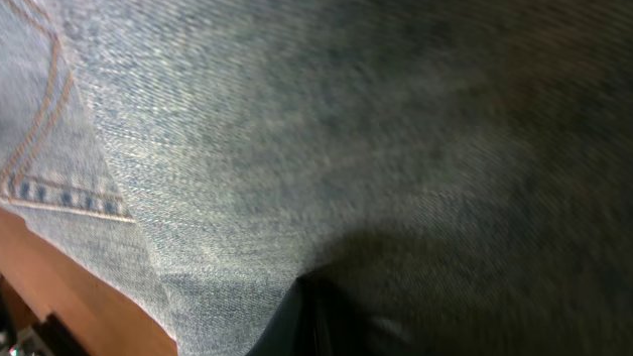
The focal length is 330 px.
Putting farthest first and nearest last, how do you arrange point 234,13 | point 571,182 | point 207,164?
1. point 207,164
2. point 234,13
3. point 571,182

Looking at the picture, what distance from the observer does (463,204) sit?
7.2cm

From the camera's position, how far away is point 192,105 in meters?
0.10

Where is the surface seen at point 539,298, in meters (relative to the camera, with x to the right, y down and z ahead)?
(0.049, 0.026, 0.072)

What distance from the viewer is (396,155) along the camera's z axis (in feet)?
0.25

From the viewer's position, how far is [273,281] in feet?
0.34

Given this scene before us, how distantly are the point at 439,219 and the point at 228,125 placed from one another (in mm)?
65

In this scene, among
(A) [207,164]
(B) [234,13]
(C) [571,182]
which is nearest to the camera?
(C) [571,182]

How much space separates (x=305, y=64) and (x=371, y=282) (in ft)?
0.20

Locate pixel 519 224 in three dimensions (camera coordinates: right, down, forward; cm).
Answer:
(4.3, 1.0, 6.9)

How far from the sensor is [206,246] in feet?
0.39

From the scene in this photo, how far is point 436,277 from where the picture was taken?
0.266 ft

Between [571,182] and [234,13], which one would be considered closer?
[571,182]

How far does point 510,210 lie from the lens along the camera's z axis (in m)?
0.07

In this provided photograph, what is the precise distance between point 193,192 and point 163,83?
0.04 metres

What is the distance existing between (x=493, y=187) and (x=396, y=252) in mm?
28

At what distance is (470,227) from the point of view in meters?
0.07

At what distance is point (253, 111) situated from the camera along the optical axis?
9.2 centimetres

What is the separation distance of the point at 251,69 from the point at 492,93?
5.9cm

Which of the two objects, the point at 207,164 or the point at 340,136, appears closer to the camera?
the point at 340,136

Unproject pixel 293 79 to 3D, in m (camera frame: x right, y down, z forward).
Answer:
(-0.006, -0.025, 0.083)
